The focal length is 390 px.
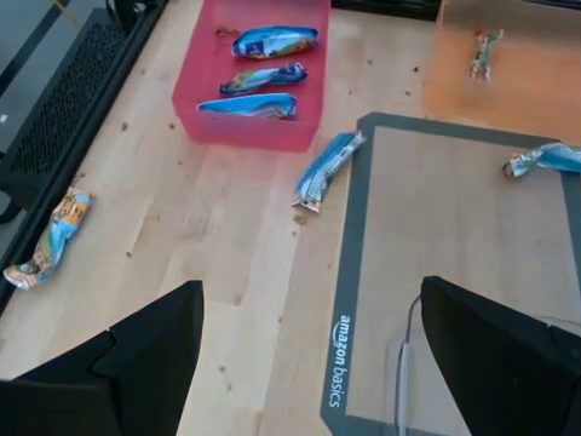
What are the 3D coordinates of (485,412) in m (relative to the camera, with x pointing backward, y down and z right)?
(-0.080, 0.039, 0.039)

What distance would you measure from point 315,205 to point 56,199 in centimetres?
31.9

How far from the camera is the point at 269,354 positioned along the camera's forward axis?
1.329 feet

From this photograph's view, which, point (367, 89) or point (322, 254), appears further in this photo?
point (367, 89)

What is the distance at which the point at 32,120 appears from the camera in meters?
0.886

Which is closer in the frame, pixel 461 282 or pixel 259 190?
pixel 461 282

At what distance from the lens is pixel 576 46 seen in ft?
1.970

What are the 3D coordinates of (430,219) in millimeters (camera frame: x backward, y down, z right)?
(-488, 2, 171)

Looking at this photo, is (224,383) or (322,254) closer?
(224,383)

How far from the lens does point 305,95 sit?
1.873 ft

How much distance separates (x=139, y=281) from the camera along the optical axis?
43.5cm

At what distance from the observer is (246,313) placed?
42.4 centimetres

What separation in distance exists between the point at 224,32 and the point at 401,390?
0.570 meters

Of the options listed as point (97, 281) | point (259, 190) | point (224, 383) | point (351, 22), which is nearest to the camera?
point (224, 383)

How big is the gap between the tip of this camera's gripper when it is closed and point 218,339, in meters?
0.329

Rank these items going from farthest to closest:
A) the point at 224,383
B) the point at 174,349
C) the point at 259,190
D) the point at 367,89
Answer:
the point at 367,89 → the point at 259,190 → the point at 224,383 → the point at 174,349

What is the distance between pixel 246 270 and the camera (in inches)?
17.60

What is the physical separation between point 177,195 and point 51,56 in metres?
1.843

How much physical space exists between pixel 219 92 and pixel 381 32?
0.296 m

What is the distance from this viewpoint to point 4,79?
5.732 feet

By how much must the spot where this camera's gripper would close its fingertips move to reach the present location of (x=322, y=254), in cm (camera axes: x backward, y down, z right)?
(-35.0, 2.3, 3.2)

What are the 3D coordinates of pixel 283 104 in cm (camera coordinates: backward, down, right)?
(-52.3, -15.0, -1.0)

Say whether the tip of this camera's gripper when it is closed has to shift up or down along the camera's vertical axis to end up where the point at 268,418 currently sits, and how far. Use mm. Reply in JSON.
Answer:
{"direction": "down", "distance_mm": 175}

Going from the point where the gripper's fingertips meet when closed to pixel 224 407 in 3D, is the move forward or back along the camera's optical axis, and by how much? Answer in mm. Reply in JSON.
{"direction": "forward", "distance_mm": 270}

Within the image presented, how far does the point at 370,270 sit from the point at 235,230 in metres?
0.166

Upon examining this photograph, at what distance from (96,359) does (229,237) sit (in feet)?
1.331

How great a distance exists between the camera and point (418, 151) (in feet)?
1.758
